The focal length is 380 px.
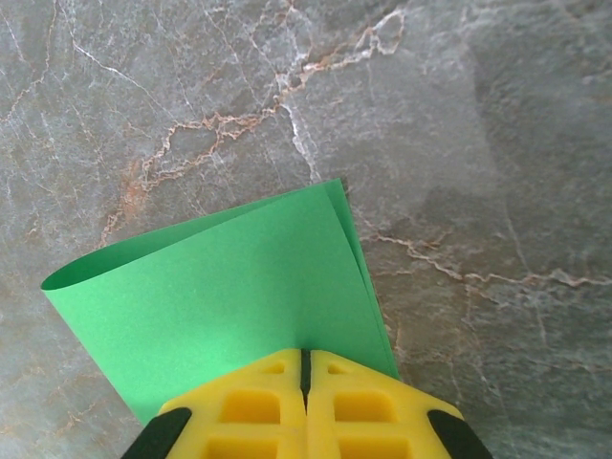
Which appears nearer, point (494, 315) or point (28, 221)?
point (494, 315)

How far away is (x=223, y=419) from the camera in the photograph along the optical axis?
6.3 centimetres

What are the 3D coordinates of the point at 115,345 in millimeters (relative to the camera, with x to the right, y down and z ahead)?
(-56, 35, 107)

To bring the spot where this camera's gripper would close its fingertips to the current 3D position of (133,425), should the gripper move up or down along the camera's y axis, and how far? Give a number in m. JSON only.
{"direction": "down", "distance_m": 0.049}

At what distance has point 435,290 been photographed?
0.234 ft

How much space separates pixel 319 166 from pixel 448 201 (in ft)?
0.085

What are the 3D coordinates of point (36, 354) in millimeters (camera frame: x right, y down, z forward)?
(-141, 66, 191)

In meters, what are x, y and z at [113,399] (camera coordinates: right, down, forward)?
(-0.085, 0.075, 0.160)

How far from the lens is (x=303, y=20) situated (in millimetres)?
69

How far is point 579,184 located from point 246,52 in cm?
6.5

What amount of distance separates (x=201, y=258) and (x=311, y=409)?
1.71 inches

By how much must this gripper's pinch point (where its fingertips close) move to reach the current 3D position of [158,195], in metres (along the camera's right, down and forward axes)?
(-0.043, -0.044, 0.011)

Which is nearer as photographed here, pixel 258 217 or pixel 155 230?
pixel 258 217

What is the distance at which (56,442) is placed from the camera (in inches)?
8.54

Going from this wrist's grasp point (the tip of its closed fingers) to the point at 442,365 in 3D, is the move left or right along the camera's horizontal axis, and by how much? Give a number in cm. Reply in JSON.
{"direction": "right", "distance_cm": 2.6}

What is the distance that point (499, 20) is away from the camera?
54mm

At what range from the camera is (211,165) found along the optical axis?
91 millimetres

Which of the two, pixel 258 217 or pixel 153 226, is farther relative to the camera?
pixel 153 226

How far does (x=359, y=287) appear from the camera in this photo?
0.258 ft

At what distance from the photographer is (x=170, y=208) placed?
0.338ft

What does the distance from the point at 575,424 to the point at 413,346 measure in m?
0.030

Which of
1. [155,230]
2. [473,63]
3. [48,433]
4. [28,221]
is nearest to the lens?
[473,63]

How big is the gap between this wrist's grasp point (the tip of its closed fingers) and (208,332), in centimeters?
2.8

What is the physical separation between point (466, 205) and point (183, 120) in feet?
0.222

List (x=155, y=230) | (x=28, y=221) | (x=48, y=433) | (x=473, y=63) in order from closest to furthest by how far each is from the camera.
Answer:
1. (x=473, y=63)
2. (x=155, y=230)
3. (x=28, y=221)
4. (x=48, y=433)

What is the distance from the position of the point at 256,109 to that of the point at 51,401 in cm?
21.5

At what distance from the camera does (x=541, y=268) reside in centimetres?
6.1
